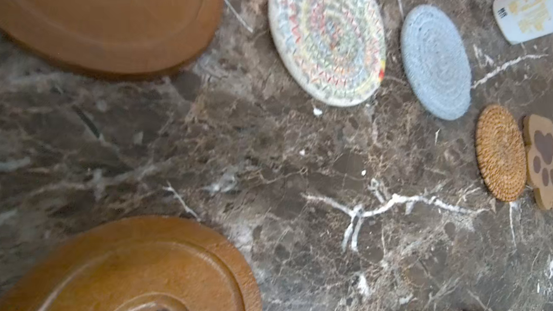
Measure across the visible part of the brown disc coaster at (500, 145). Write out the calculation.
Actual size ≈ 10.4 cm
Opposite edges: (495, 105), (506, 201)
Size in pixels = sqrt((506 - 495)^2 + (201 - 105)^2) = 97 px
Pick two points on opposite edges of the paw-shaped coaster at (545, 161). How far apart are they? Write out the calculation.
Actual size ≈ 12.0 cm
Opposite edges: (542, 116), (549, 208)
Size in pixels = sqrt((549 - 542)^2 + (208 - 116)^2) = 92 px
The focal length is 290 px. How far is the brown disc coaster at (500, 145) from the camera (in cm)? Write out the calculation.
Distance from the camera = focal length * actual size / size in pixels = 290 * 10.4 / 97 = 31.1 cm
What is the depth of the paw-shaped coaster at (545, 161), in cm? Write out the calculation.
Distance from the camera = focal length * actual size / size in pixels = 290 * 12.0 / 92 = 37.8 cm
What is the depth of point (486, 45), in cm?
35.3
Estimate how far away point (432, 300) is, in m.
0.245
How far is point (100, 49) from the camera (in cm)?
13.1
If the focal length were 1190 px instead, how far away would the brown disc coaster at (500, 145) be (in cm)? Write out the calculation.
Distance from the camera = focal length * actual size / size in pixels = 1190 * 10.4 / 97 = 127.6 cm
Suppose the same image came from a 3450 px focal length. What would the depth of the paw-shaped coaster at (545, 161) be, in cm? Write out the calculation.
Distance from the camera = focal length * actual size / size in pixels = 3450 * 12.0 / 92 = 450.0 cm
